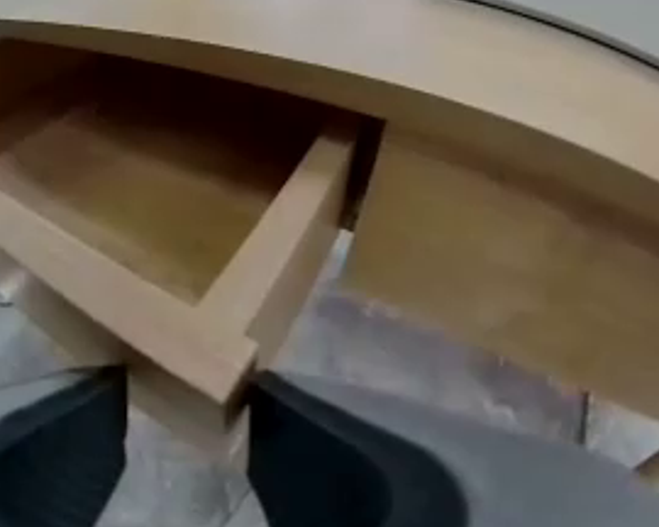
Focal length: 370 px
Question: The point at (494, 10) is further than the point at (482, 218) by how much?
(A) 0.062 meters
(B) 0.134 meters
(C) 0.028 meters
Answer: A

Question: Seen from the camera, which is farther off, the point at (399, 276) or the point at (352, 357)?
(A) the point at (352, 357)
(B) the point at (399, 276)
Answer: A

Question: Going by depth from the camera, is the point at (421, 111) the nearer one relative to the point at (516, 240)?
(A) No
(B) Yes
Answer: B

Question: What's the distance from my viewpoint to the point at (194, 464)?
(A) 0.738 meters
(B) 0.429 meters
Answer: B

